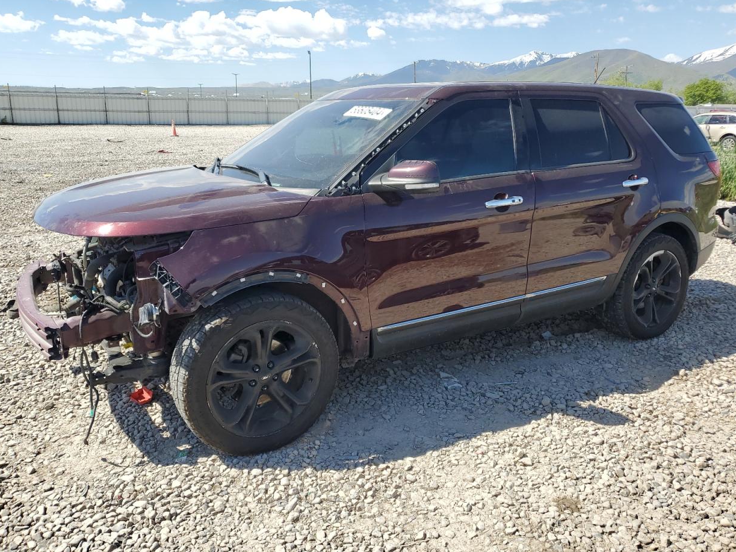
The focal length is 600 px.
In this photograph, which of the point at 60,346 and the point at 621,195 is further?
the point at 621,195

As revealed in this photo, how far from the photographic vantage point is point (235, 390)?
3.43 m

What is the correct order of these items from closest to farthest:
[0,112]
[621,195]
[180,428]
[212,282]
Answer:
[212,282] → [180,428] → [621,195] → [0,112]

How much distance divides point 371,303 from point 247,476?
1.16 metres

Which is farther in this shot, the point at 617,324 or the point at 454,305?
the point at 617,324

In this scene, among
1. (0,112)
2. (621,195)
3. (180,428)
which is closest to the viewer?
(180,428)

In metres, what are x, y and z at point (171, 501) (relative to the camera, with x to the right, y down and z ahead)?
(-0.97, 1.11, 2.97)

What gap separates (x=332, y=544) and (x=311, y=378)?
956mm

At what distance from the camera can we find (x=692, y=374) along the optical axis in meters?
4.43

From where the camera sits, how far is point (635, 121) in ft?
15.3

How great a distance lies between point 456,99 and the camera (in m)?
3.83

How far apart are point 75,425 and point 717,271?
680 cm

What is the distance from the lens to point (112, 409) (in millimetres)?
3796

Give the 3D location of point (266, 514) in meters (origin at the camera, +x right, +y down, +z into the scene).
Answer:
(-0.49, 1.15, 2.91)

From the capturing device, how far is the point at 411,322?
12.2 feet

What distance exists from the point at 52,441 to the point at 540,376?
3195 millimetres

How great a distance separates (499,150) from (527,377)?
64.1 inches

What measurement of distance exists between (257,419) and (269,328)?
554 millimetres

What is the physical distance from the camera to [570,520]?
2.90 m

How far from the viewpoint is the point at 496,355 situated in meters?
4.69

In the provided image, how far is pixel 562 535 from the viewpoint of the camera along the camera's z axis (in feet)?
9.19

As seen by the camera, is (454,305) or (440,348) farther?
(440,348)

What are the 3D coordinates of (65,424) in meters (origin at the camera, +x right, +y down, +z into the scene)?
(-1.82, 0.90, 3.62)
